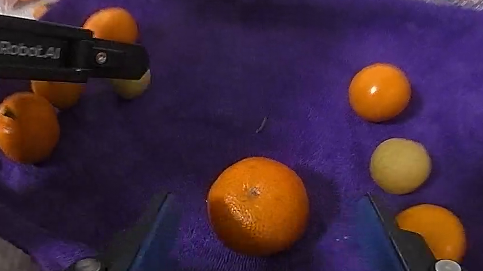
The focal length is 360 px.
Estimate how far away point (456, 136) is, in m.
0.178
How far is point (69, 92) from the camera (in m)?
0.197
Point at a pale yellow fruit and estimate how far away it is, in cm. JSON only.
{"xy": [400, 166], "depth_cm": 14.9}
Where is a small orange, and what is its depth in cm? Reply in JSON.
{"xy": [379, 93], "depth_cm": 17.5}
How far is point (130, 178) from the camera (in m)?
0.174
